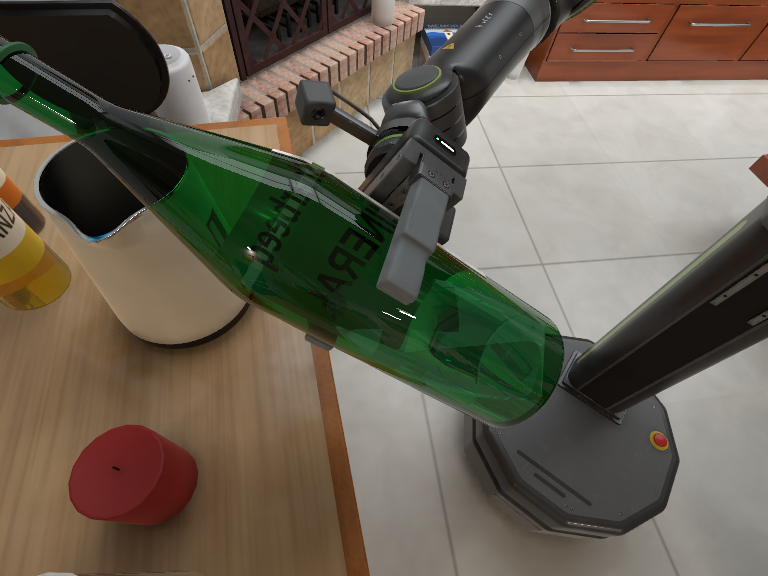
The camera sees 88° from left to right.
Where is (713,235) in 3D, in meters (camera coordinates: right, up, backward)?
(1.516, 0.242, -1.826)

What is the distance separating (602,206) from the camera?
1.883 metres

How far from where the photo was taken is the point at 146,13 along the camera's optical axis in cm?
120.9

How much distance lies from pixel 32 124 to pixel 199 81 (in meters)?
0.558

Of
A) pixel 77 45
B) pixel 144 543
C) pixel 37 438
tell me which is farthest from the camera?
pixel 37 438

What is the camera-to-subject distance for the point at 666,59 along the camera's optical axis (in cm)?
244.5

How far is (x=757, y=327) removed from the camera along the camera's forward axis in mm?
655

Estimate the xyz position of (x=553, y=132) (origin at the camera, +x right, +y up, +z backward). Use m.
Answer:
(0.932, 0.855, -2.182)

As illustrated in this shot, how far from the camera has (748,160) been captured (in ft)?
7.094

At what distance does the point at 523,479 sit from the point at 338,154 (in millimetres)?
1605

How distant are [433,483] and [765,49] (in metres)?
3.313

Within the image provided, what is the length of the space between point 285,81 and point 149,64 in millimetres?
1502

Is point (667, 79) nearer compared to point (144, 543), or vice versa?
point (144, 543)

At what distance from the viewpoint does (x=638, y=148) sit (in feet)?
7.068

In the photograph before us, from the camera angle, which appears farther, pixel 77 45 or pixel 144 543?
pixel 144 543

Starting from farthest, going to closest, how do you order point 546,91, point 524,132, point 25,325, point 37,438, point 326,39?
point 546,91
point 524,132
point 326,39
point 25,325
point 37,438

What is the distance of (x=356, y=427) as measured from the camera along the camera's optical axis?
124.9 cm

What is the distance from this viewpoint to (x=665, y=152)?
2.151m

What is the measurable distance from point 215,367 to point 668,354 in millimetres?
847

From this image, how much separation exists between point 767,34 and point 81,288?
3.636m

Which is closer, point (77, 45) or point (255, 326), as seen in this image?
point (77, 45)

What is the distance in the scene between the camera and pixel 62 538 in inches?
13.97

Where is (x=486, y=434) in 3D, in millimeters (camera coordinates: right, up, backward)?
(263, -376, -1018)
